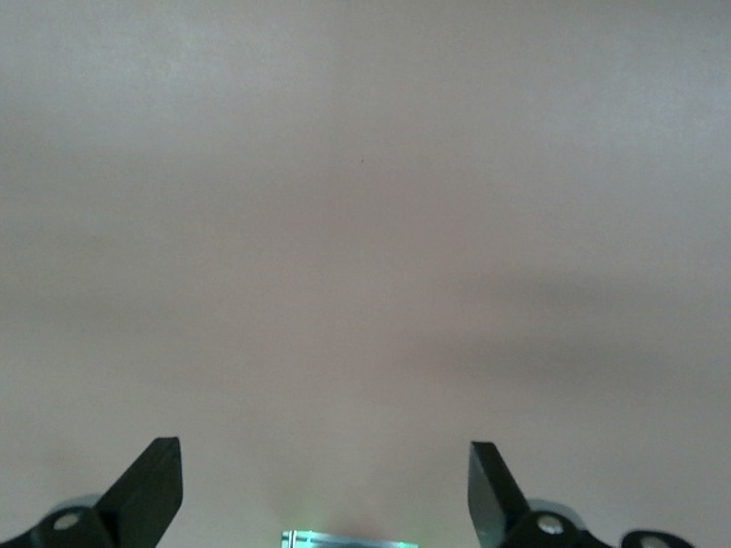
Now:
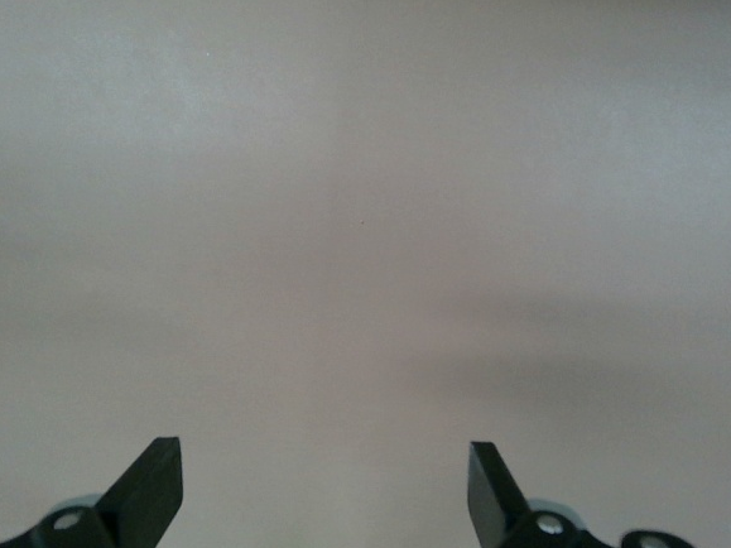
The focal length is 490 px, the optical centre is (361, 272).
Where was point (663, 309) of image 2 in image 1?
[663, 247]
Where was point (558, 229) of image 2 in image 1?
[559, 165]
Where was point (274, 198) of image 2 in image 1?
[273, 138]
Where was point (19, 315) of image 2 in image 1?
[26, 259]
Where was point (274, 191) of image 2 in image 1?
[273, 130]
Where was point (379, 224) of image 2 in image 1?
[378, 162]
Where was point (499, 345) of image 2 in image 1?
[499, 284]
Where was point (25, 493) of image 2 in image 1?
[41, 433]
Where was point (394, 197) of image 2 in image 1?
[393, 135]
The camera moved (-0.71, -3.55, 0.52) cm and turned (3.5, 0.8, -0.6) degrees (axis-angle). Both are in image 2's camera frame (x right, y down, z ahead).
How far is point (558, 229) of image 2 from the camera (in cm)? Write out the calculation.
Match in image 1: (559, 165)
Lens distortion: small
Corrected for the turn = (559, 165) rotated by (-3.5, -0.8, 0.6) degrees = (550, 198)
Shift in y = 198 − 229 = -31 px
Pixels from centre = 198 − 272 = -74 px
Depth = (focal length × move down − pixels from centre × move ahead) / shift = (490 × (-3.55) − (-74) × 0.52) / (-31) = (-1739.5 − (-38.48)) / (-31) = -1701.02 / (-31) = 54.9 cm
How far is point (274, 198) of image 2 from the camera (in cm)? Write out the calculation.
Match in image 1: (273, 138)
Lens distortion: small
Corrected for the turn = (273, 138) rotated by (-3.5, -0.8, 0.6) degrees = (269, 168)
Shift in y = 168 − 198 = -30 px
Pixels from centre = 168 − 272 = -104 px
Depth = (focal length × move down − pixels from centre × move ahead) / shift = (490 × (-3.55) − (-104) × 0.52) / (-30) = (-1739.5 − (-54.08)) / (-30) = -1685.42 / (-30) = 56.2 cm
